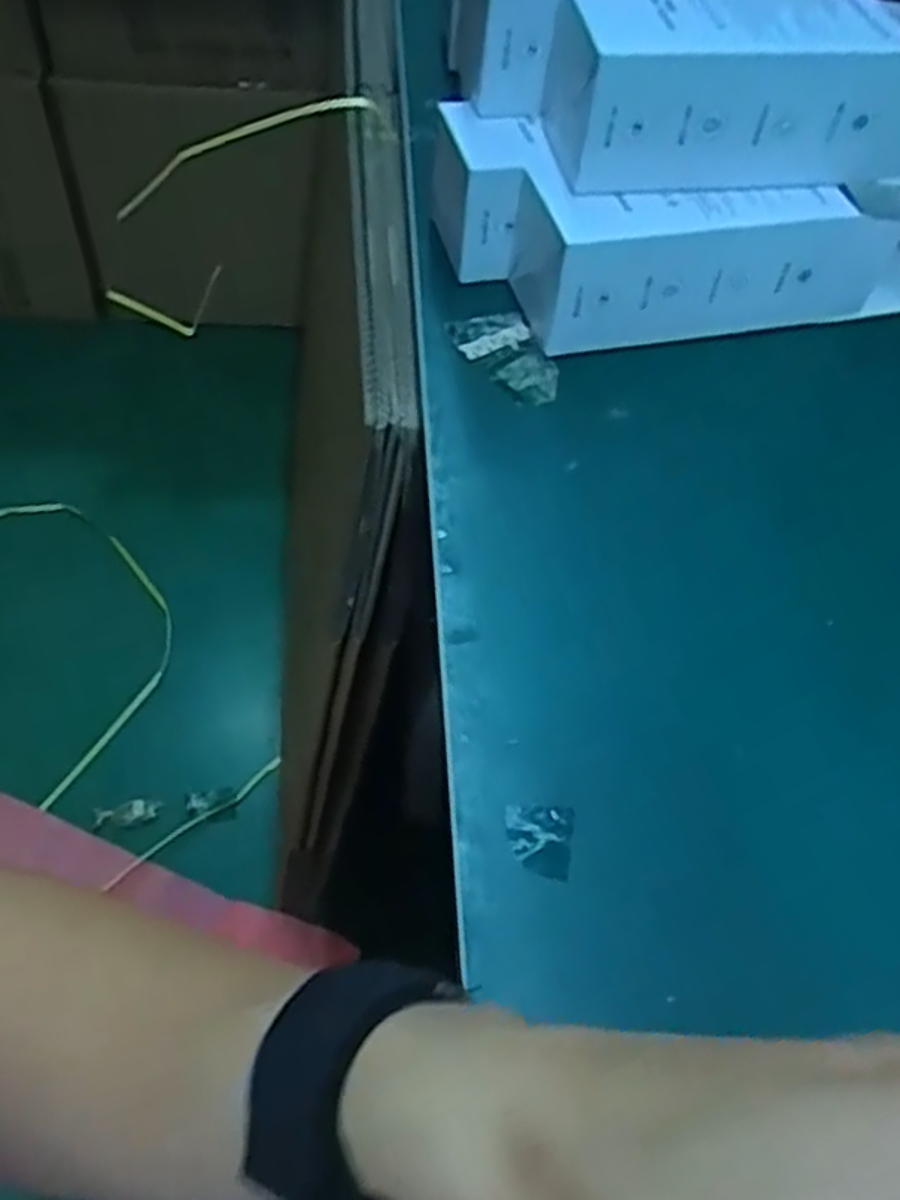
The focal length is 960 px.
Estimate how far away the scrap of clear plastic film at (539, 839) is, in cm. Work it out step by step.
Edge pixels: (540, 805), (540, 876)
Physical size ≈ 2.6 cm
Apparent size = 876 - 805 = 71 px
Depth = focal length * physical size / apparent size = 960 * 2.6 / 71 = 35.2 cm
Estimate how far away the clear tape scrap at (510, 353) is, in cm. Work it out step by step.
Edge pixels: (475, 316), (541, 406)
Physical size ≈ 5.9 cm
Apparent size = sqrt((541 - 475)^2 + (406 - 316)^2) = 112 px
Depth = focal length * physical size / apparent size = 960 * 5.9 / 112 = 50.6 cm
